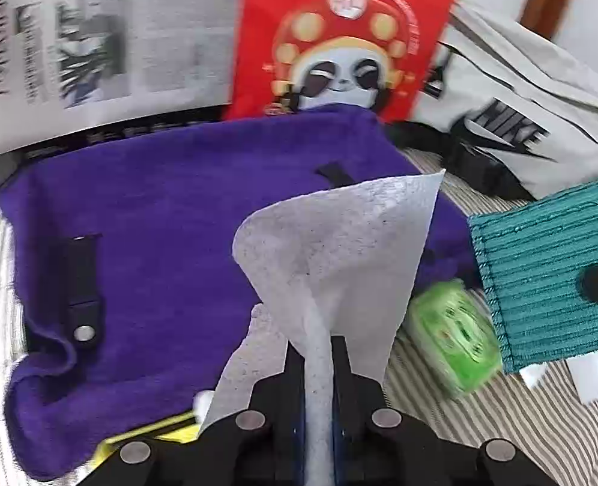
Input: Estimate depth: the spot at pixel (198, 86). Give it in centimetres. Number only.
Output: 29.9
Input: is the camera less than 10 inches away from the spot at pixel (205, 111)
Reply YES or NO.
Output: NO
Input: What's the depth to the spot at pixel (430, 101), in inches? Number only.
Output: 15.9
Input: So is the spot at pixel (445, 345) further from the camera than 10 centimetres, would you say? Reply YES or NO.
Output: YES
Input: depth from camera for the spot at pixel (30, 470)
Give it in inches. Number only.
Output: 5.0
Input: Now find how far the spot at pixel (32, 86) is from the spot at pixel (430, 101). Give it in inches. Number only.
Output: 16.3
